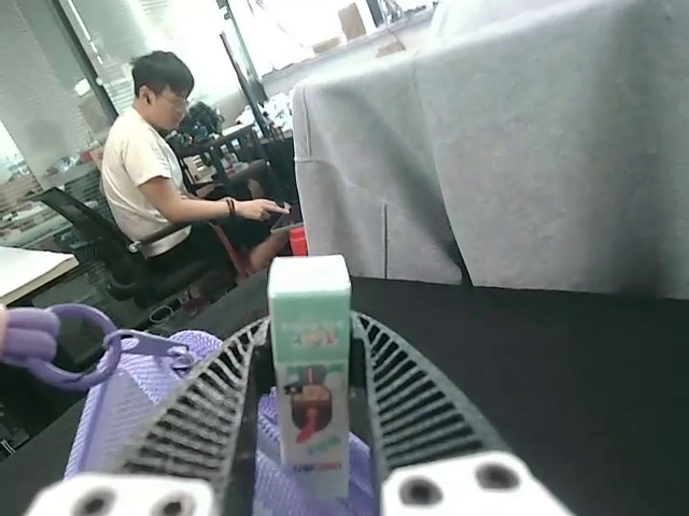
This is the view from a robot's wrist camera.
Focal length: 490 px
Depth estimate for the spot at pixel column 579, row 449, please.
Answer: roughly 29.6 cm
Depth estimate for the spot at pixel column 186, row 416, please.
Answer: roughly 9.4 cm
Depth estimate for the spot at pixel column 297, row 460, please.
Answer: roughly 13.5 cm
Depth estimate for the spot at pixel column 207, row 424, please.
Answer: roughly 9.3 cm
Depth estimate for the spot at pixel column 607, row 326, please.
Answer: roughly 38.5 cm
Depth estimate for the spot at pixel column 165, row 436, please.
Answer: roughly 8.9 cm
